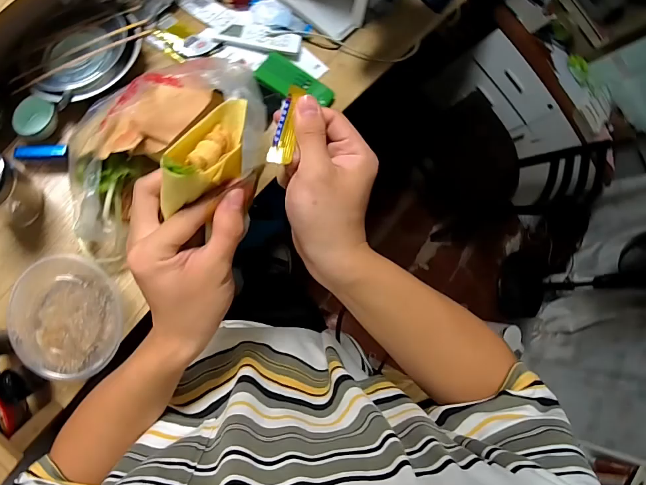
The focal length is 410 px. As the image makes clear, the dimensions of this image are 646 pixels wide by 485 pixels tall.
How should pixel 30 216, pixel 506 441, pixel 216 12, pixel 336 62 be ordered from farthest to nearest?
pixel 336 62 → pixel 216 12 → pixel 30 216 → pixel 506 441

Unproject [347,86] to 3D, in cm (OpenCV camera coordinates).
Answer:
(5.2, -28.8, 72.0)

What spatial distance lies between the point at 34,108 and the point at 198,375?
47.2 cm

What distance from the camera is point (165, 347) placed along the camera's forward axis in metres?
0.274

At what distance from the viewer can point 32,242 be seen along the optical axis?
1.658 feet

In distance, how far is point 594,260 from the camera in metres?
1.862

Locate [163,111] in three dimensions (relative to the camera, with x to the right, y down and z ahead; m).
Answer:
(-0.224, -0.198, 0.546)

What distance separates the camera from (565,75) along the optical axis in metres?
1.346

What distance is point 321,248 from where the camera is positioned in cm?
29.5

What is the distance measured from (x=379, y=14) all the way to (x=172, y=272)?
718 mm

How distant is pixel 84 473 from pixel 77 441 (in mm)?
31

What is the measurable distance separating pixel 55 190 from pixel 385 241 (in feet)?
5.098

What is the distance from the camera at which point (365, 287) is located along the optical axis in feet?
1.035

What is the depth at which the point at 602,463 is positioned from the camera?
3.150 feet

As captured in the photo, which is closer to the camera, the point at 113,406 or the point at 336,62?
the point at 113,406

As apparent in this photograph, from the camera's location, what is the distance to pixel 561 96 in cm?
134.9

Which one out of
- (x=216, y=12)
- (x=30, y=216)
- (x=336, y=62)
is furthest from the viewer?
(x=336, y=62)

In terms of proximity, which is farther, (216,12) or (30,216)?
(216,12)

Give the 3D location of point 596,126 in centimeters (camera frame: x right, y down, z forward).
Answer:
(116.1, -51.2, 138.0)

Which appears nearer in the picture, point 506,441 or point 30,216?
point 506,441

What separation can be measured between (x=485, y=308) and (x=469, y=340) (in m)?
1.709

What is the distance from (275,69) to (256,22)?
0.107m

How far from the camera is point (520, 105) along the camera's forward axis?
4.926 feet
